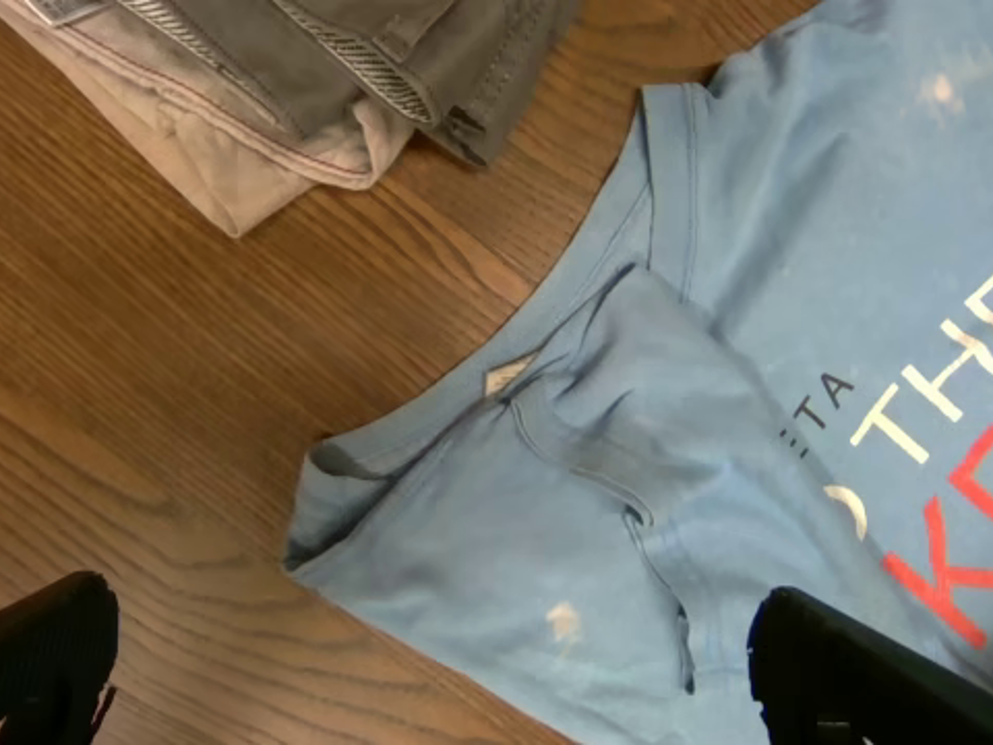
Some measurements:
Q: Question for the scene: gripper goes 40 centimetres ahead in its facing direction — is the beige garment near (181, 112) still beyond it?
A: no
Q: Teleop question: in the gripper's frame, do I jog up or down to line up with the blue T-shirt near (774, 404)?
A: down
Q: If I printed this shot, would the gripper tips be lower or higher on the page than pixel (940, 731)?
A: higher
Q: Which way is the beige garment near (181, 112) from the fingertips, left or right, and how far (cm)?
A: left: 9.7
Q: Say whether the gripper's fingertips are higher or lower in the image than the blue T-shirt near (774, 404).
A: lower
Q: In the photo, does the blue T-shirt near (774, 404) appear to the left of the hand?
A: no
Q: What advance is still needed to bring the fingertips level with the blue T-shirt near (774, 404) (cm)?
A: 17.5
